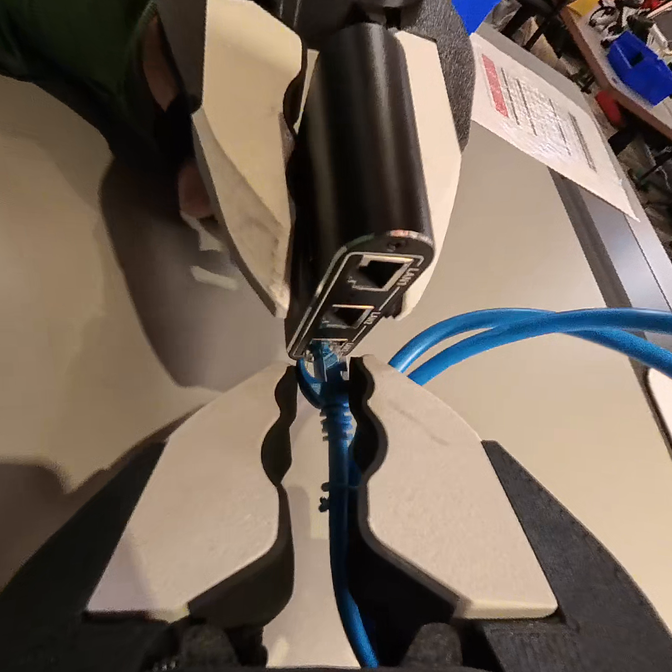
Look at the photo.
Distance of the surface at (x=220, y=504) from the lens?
approx. 76 millimetres
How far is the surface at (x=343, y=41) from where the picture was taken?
approx. 107 millimetres
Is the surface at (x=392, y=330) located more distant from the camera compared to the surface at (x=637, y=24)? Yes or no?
no
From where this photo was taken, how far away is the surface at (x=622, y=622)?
approx. 57 millimetres
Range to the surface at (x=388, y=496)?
approx. 78 millimetres
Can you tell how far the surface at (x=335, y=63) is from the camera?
approx. 107 millimetres
